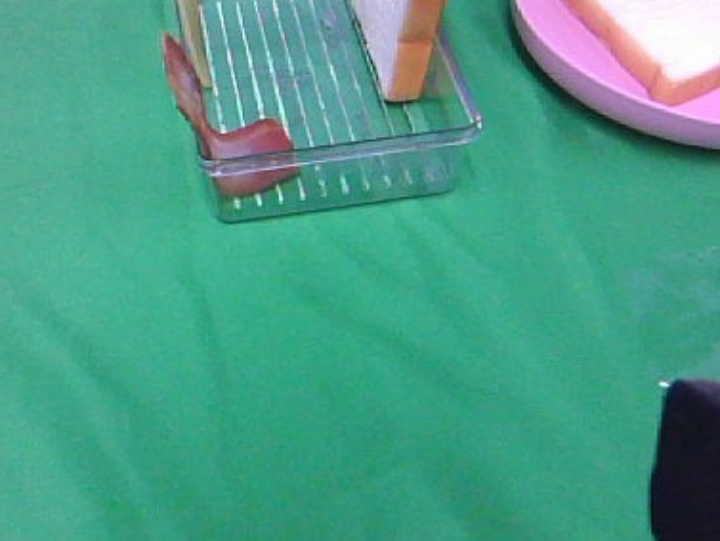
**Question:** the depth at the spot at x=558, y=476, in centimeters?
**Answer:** 39.5cm

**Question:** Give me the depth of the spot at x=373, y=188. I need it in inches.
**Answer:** 18.5in

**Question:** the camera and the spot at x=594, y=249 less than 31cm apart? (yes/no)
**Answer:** No

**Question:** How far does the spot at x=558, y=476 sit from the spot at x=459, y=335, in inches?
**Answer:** 2.9in

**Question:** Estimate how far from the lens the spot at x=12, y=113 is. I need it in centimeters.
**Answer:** 49.6cm

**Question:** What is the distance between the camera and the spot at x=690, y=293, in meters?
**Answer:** 0.453m

